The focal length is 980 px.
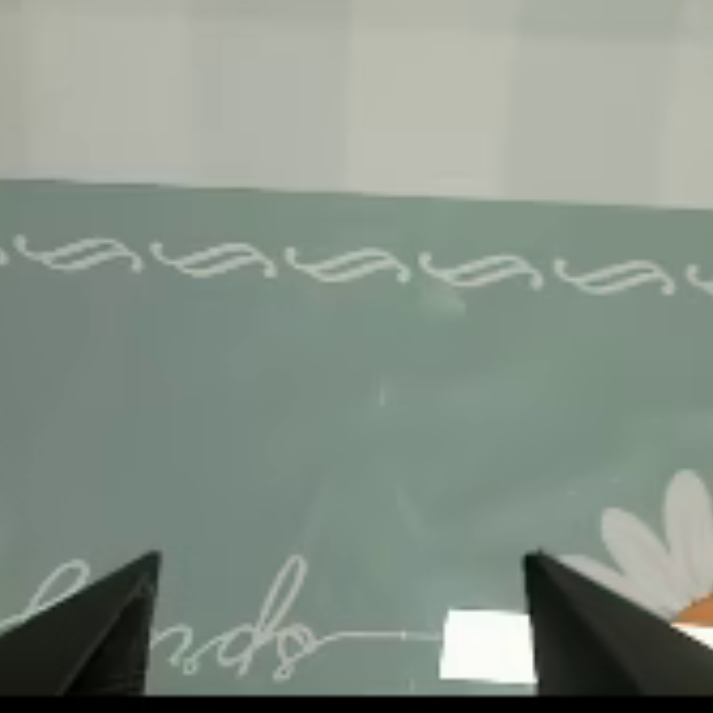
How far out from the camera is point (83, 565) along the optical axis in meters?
0.309

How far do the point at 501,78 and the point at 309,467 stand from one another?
4.97 inches

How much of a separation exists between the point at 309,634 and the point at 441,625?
0.043 metres

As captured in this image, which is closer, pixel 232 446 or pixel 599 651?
pixel 599 651

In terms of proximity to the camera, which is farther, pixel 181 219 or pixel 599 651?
pixel 181 219

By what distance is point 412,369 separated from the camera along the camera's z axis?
0.962 feet

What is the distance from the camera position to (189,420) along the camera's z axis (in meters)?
0.296

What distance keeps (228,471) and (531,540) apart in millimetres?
98

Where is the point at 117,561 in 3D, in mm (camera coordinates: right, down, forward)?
(-76, 66, 309)

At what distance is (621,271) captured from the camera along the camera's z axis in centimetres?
28.6

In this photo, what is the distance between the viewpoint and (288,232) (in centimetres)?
28.1

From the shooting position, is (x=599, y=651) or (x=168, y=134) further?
(x=168, y=134)

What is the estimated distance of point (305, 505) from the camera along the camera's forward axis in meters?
0.304

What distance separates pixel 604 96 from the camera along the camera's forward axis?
0.271 meters

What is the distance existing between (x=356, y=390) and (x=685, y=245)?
0.104 metres

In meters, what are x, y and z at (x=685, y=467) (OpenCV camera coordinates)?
(0.101, 0.034, 0.303)

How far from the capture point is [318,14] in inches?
10.34

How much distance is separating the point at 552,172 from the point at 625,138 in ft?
0.070

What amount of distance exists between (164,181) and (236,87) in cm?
3.3

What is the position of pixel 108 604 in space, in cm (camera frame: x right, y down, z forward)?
(-4.2, 4.2, 16.3)

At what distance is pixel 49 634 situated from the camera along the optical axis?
0.149 meters
